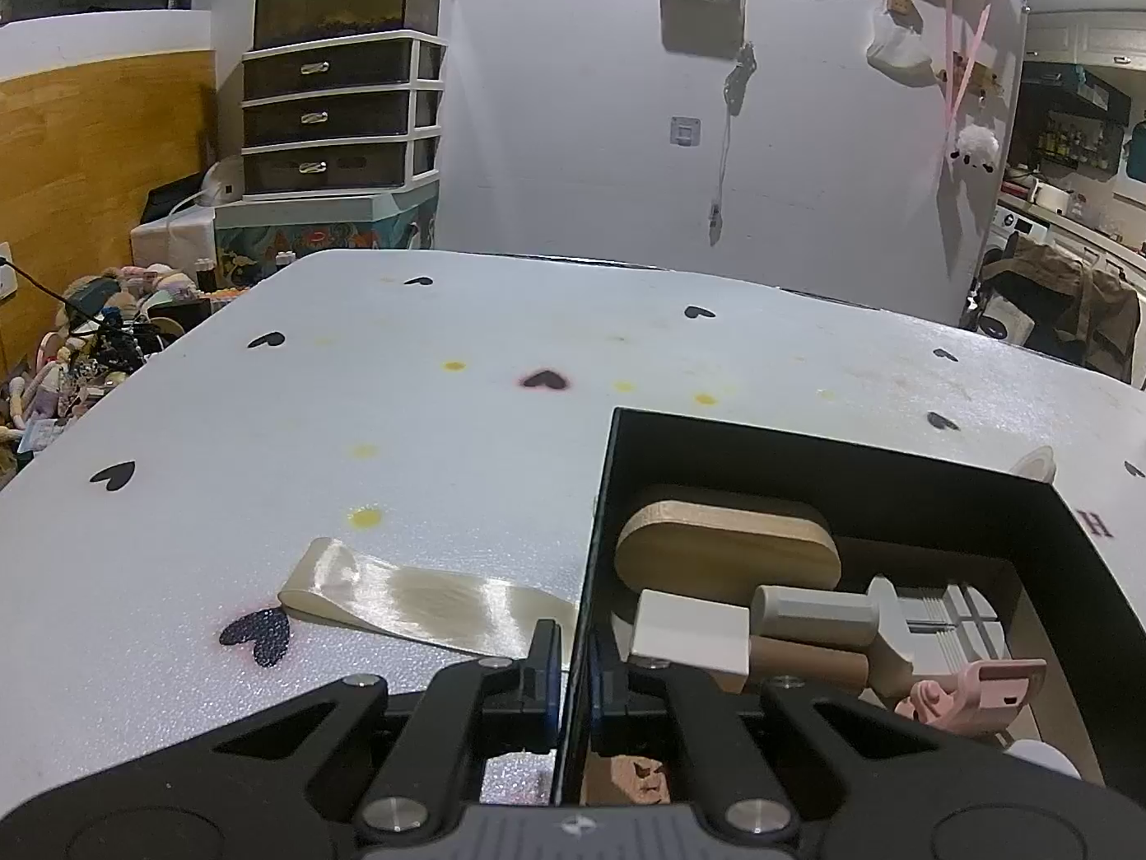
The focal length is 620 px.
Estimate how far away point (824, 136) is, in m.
0.957
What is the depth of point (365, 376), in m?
0.374
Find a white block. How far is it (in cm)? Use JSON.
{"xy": [688, 629], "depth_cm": 20.0}
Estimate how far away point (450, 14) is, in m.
0.892
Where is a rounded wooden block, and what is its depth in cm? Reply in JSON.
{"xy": [725, 543], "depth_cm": 21.6}
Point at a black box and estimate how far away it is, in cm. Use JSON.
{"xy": [824, 452], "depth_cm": 22.0}
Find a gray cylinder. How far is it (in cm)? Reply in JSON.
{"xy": [816, 613], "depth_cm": 20.3}
